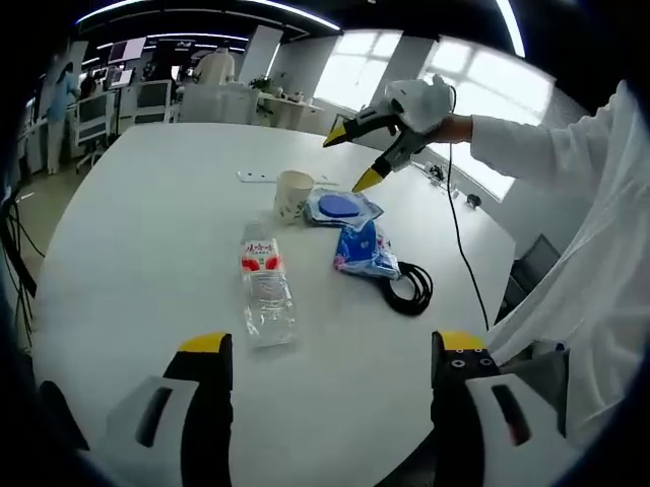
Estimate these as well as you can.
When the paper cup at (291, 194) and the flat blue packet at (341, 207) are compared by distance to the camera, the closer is the paper cup.
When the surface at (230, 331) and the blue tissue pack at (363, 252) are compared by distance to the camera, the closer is the surface at (230, 331).
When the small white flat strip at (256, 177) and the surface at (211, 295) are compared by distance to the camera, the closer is the surface at (211, 295).
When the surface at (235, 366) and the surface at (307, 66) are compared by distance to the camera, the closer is the surface at (235, 366).
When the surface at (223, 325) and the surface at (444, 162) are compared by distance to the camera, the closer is the surface at (223, 325).
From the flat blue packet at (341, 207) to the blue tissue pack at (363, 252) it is 150 millimetres.
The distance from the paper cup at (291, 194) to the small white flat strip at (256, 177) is 198 millimetres.
